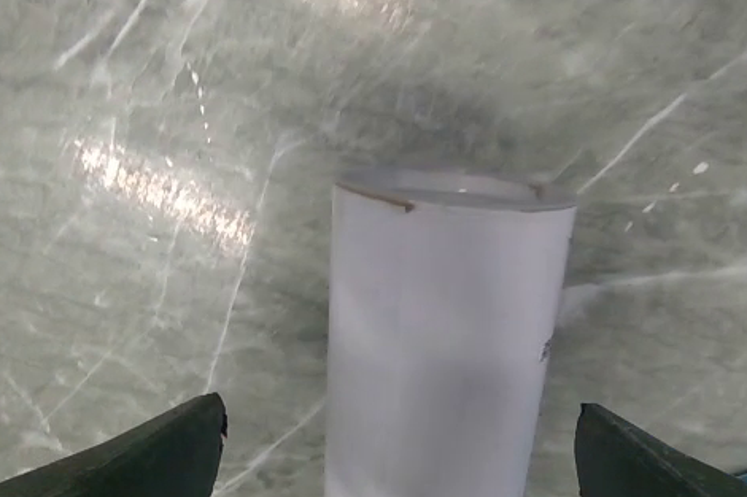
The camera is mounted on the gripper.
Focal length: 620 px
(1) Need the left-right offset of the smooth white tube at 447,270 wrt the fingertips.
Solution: It comes to 1.1 centimetres right.
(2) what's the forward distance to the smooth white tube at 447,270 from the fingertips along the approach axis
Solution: The smooth white tube at 447,270 is 2.2 centimetres ahead.
